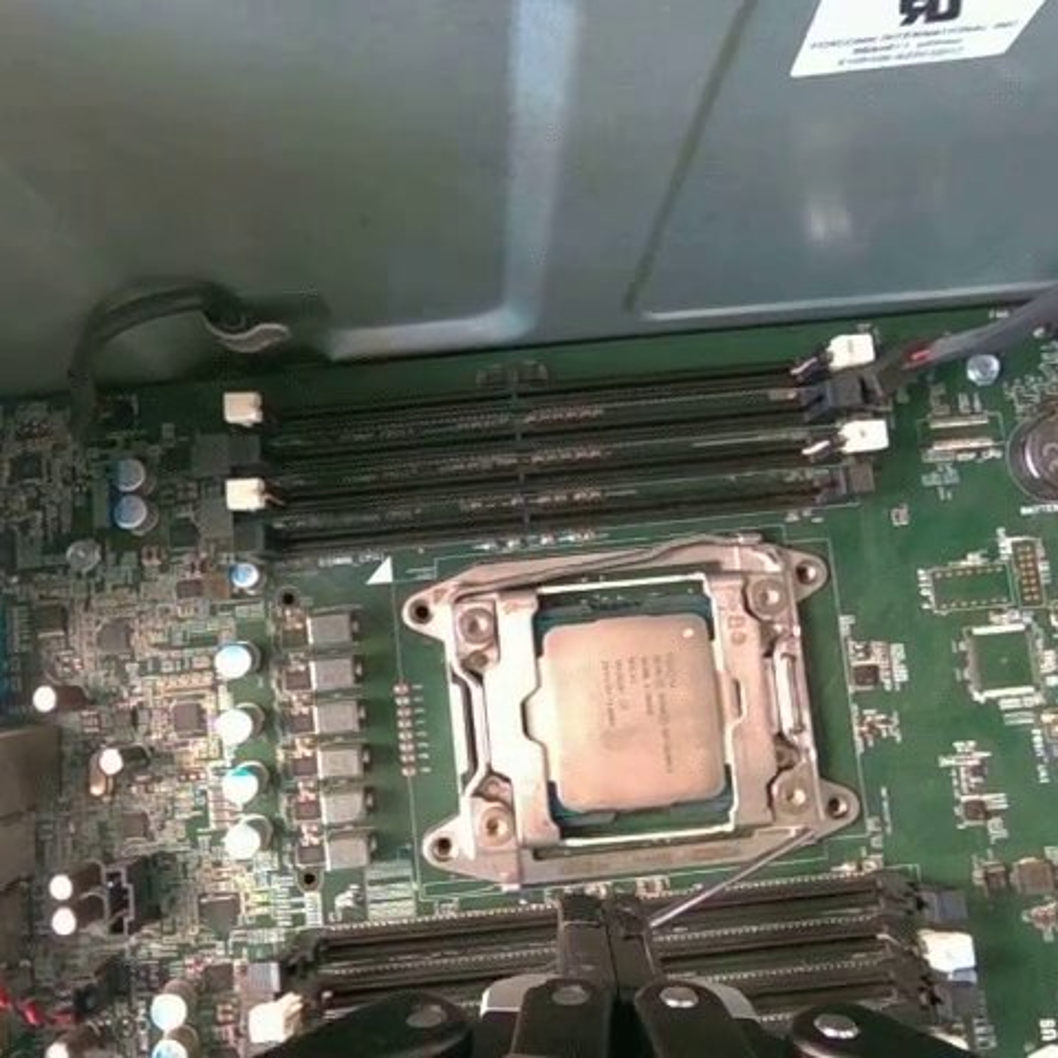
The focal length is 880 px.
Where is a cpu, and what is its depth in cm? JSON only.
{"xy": [627, 710], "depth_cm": 20.2}
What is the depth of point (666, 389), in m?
0.217
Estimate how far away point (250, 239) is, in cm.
16.4
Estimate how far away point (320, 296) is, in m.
0.194
